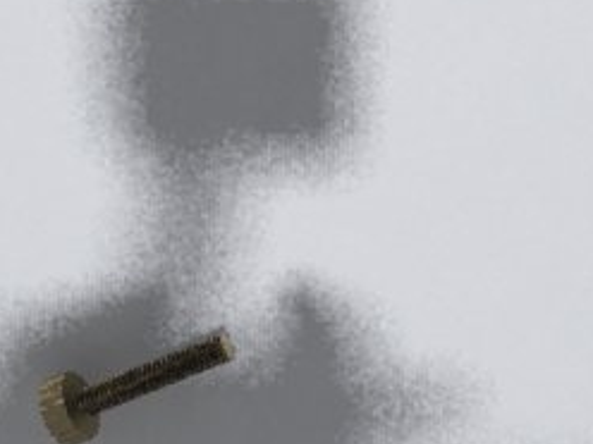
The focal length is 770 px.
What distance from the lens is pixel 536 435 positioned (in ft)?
0.71

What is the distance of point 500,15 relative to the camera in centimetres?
18.6

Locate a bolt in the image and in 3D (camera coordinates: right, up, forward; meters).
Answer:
[82,402], at (-0.056, -0.047, 0.197)

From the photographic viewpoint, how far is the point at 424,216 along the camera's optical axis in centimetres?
19.9

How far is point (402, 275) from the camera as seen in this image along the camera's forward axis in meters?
0.20

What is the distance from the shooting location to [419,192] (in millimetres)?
197
